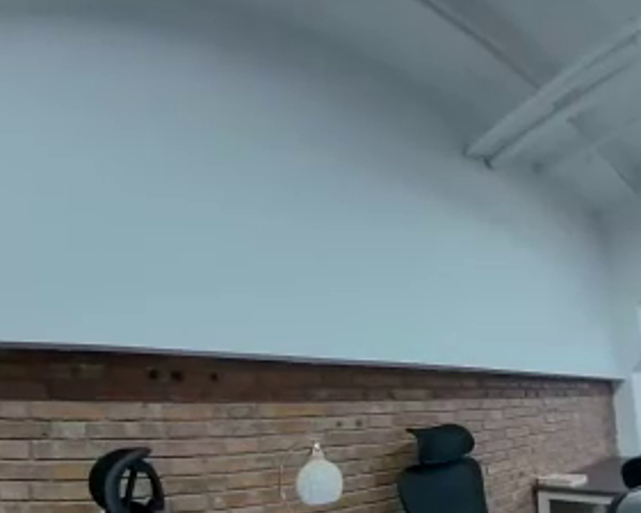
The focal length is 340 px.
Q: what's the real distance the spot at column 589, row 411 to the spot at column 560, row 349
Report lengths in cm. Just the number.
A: 71.1
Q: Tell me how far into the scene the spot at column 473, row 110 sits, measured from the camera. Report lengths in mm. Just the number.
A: 2158
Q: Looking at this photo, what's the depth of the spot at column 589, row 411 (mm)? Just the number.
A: 1770
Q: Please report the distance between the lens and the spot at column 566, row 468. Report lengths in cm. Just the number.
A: 147.2
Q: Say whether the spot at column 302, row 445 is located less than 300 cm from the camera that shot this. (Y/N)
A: Y.
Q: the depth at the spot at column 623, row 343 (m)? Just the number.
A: 2.059
